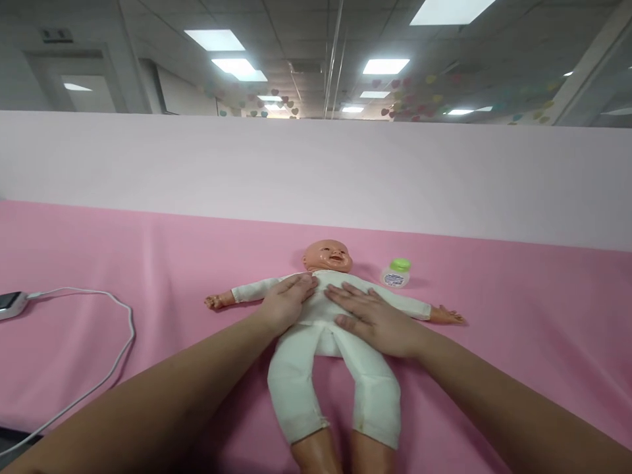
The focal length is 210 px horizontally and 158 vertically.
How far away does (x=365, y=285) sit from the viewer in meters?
0.447

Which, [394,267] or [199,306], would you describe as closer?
[199,306]

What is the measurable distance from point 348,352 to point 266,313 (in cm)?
13.1

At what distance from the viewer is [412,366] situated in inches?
13.79

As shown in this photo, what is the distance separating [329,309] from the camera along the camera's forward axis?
0.359 m

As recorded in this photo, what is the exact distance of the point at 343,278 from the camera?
0.450m

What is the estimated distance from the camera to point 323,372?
316mm

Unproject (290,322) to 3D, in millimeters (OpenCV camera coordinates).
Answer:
(-39, 167, 308)

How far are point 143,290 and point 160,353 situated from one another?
0.651 ft

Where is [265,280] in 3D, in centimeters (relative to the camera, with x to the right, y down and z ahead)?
(-11.1, 12.5, 44.4)

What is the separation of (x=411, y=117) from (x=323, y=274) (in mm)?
2152

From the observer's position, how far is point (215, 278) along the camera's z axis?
1.615ft

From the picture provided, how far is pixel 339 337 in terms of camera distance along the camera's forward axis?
31.2 centimetres

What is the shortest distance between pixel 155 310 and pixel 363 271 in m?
0.494

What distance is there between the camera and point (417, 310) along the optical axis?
0.429 metres

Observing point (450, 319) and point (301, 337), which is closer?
point (301, 337)

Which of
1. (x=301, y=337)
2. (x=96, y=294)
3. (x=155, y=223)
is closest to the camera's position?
(x=301, y=337)

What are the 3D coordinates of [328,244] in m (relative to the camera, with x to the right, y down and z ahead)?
(0.026, 0.024, 0.500)

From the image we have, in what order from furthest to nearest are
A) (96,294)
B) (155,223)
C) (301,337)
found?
(155,223) > (96,294) > (301,337)

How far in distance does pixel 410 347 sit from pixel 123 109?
298.0 cm

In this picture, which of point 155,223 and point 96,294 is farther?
point 155,223

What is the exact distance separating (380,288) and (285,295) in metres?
0.226

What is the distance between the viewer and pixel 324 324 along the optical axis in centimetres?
33.1
